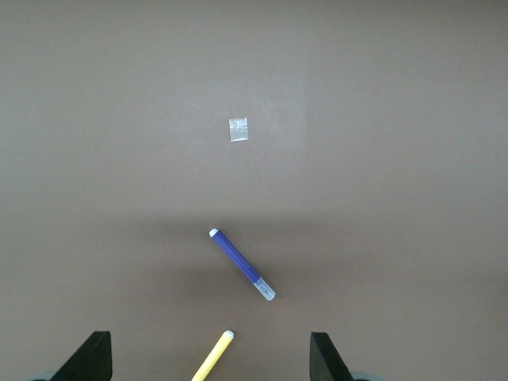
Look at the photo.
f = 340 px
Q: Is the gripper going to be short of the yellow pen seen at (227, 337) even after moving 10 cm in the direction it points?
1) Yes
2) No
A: 1)
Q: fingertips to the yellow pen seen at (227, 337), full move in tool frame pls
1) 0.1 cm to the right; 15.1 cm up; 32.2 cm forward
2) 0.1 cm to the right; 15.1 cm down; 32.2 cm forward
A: 2)
